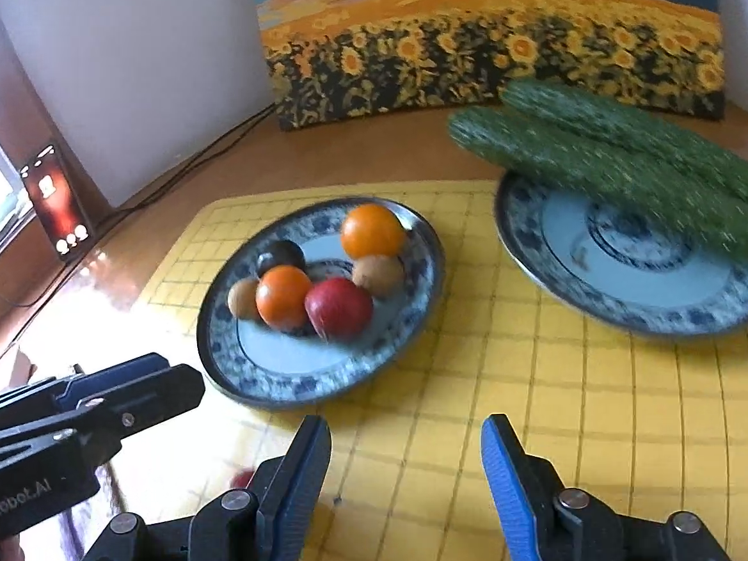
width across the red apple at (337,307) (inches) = 1.2
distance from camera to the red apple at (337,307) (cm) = 17.2
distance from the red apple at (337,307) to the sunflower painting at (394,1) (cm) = 32.9
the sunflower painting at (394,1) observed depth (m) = 0.290
